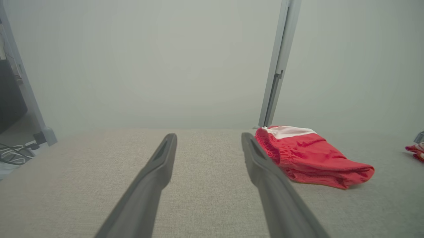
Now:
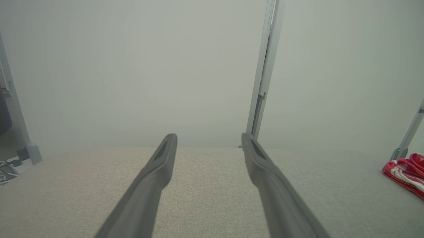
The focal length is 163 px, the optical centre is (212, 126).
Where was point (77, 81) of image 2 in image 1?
[85, 61]
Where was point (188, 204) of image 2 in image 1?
[207, 185]
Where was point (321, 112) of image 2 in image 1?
[342, 92]
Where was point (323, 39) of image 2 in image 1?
[350, 9]
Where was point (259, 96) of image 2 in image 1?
[276, 74]
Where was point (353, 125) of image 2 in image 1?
[376, 105]
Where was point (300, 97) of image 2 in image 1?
[320, 75]
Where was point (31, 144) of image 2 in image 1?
[46, 127]
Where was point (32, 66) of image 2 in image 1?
[40, 47]
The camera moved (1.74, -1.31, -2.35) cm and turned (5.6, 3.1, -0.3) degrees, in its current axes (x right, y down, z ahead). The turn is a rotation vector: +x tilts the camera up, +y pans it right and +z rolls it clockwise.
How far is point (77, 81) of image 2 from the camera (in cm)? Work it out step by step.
Same point in image 1: (85, 61)
Lens distortion: small
Corrected for the turn = (85, 61) rotated by (-5.6, -3.1, 0.3) degrees = (75, 76)
Disparity in y = 76 - 81 = -5 px, too small to triangulate
Depth ~ 60.1 cm
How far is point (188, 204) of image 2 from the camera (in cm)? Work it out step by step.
Same point in image 1: (207, 185)
Lens distortion: small
Corrected for the turn = (207, 185) rotated by (-5.6, -3.1, 0.3) degrees = (197, 204)
Disparity in x = 197 - 188 = 9 px, too small to triangulate
Depth ~ 27.6 cm
